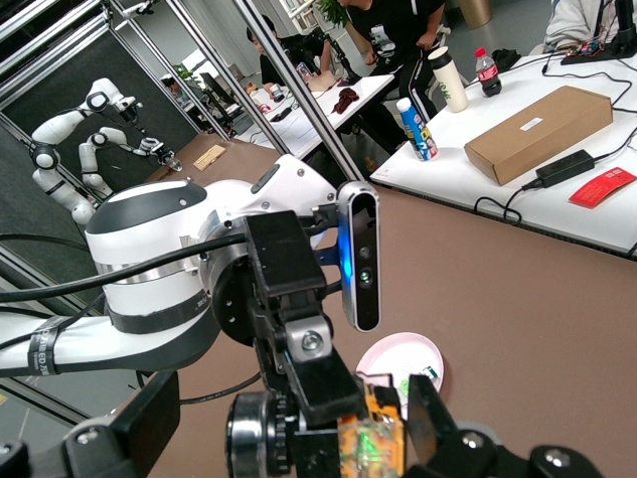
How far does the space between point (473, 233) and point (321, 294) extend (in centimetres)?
79.1

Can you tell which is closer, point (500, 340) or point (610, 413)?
point (610, 413)

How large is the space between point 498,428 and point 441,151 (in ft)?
2.836

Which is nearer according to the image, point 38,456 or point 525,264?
point 38,456

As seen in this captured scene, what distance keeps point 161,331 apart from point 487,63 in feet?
4.334

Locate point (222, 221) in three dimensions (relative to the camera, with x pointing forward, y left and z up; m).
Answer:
(0.290, 0.071, 0.013)

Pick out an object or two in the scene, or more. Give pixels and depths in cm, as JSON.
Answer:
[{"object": "switch", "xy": [373, 441], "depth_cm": 17.0}]

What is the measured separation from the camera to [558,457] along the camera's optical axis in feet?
0.311

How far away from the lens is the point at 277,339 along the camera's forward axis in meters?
0.188

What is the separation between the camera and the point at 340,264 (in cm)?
26.9

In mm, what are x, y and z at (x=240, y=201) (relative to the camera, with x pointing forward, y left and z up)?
(306, 62, 29)

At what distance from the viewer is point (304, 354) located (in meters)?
0.182

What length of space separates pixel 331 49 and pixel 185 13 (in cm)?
99.2

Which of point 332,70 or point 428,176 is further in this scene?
point 332,70

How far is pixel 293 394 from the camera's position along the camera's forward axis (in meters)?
0.183

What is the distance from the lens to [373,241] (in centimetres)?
24.8

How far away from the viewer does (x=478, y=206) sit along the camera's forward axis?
0.965 m

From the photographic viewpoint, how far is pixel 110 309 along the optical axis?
0.354 metres
